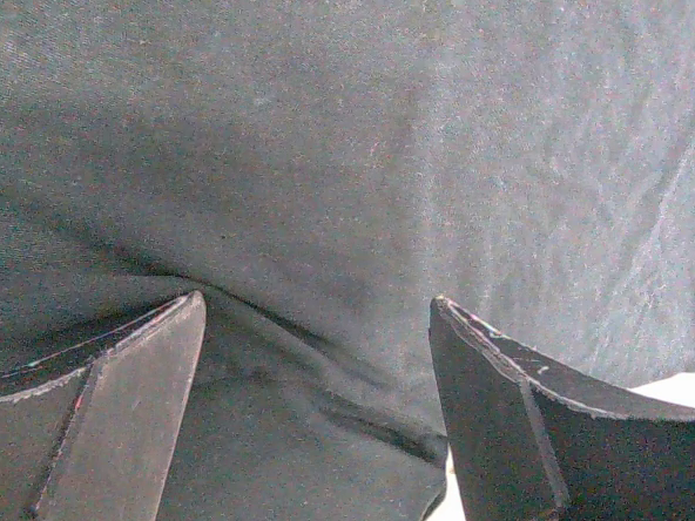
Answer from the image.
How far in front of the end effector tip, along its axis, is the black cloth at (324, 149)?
I'd say 5.1cm.

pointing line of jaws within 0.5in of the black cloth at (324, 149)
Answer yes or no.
No

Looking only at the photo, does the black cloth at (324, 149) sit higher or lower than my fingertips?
In the photo, the black cloth at (324, 149) appears higher than the fingertips.

